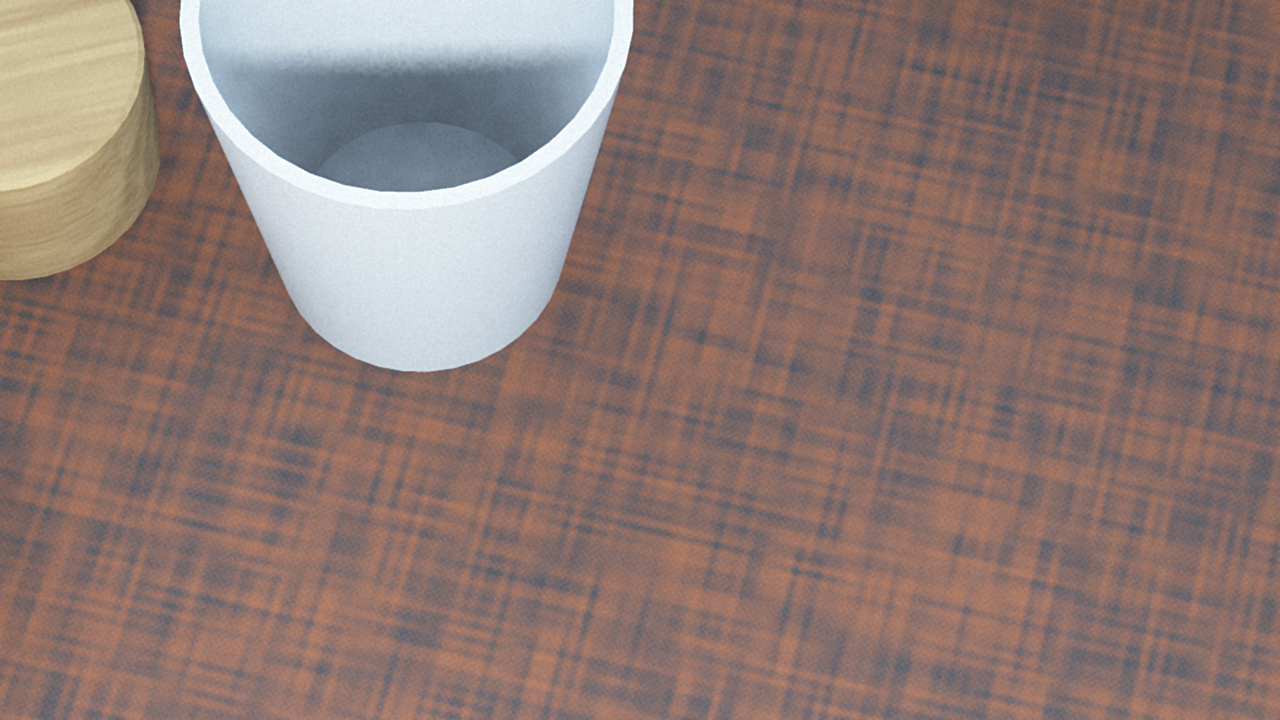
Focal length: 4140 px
| the cup @ (412,134) z-depth (millimeters) | 755 |
| the spot at (258,212) z-depth (millimeters) | 698 |
| the spot at (769,268) z-depth (millimeters) | 749 |
